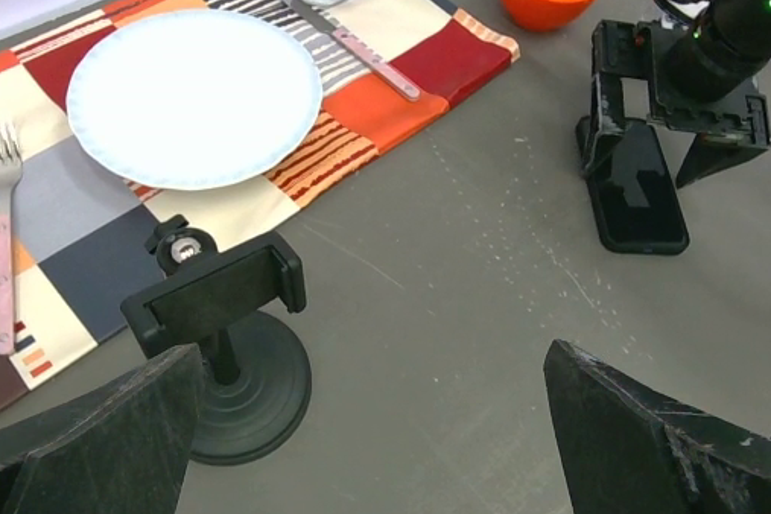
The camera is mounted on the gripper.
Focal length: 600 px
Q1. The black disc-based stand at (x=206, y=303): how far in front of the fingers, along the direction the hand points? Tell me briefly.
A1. 7.1 centimetres more.

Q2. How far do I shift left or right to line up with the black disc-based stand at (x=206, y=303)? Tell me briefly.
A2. Looks like 6.9 centimetres to the left.

